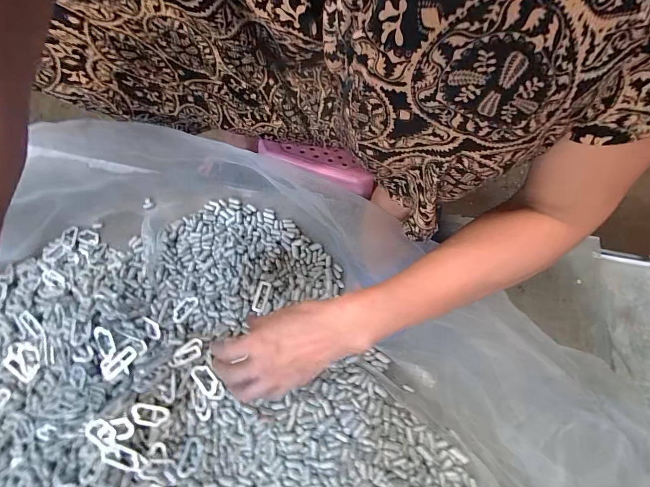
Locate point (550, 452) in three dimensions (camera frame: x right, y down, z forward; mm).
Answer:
(235, 218, 342)

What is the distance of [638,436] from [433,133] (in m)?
0.45

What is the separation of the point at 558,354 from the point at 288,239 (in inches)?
14.67

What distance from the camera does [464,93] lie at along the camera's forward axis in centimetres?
12.5

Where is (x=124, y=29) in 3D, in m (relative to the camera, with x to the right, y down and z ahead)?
(-0.198, -0.213, 0.326)

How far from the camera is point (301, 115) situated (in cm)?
45.1

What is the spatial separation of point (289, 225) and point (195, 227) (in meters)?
0.14

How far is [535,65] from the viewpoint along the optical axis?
0.360 feet

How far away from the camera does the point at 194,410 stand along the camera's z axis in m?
0.39

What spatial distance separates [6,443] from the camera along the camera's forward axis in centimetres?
38.6

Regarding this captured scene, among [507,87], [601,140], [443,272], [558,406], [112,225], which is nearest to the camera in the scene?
[507,87]

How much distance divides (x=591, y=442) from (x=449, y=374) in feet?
0.49

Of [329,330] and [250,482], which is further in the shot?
[250,482]

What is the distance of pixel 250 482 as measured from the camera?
0.38 meters

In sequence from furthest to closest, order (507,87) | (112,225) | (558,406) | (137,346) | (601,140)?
(112,225) → (137,346) → (558,406) → (601,140) → (507,87)

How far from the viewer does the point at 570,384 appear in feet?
1.25

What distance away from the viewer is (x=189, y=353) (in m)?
0.42

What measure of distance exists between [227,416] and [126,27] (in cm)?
42.8

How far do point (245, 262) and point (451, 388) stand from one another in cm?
31.1

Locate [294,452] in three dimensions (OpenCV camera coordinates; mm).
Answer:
(-35, 240, 377)

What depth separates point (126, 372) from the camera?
396 mm

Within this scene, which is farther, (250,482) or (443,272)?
(250,482)

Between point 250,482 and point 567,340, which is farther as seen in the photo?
point 567,340
